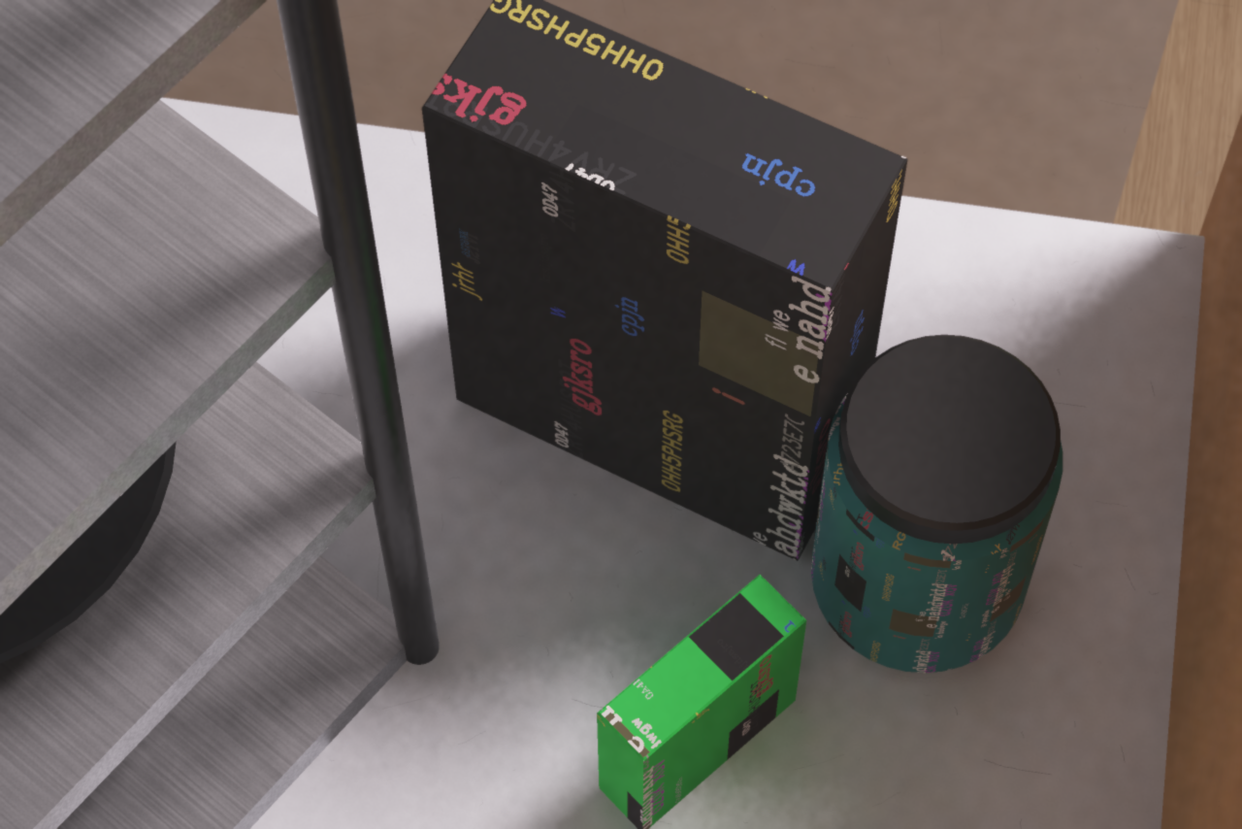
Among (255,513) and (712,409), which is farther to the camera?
(712,409)

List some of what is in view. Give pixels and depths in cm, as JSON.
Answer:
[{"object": "jar", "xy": [934, 502], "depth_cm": 97.1}]

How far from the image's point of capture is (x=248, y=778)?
104.7 centimetres

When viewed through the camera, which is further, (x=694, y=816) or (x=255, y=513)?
(x=694, y=816)

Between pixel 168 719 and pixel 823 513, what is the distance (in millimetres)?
259

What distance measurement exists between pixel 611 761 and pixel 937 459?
16.3cm

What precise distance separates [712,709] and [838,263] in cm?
17.9

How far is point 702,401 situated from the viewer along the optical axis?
102.7 centimetres

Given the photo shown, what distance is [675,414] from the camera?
3.436 feet

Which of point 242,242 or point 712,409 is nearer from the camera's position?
point 242,242

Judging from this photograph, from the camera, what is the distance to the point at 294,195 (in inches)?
46.52

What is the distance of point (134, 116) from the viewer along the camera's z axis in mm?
675

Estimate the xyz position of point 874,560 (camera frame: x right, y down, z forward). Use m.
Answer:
(0.091, 0.052, 1.003)

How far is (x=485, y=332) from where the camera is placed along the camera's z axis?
1.069 meters

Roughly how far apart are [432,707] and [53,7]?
457mm

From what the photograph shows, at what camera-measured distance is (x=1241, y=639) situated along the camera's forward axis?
92.3cm

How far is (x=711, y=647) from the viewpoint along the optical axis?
1001mm

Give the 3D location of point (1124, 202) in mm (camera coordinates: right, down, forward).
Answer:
(346, -146, 1927)
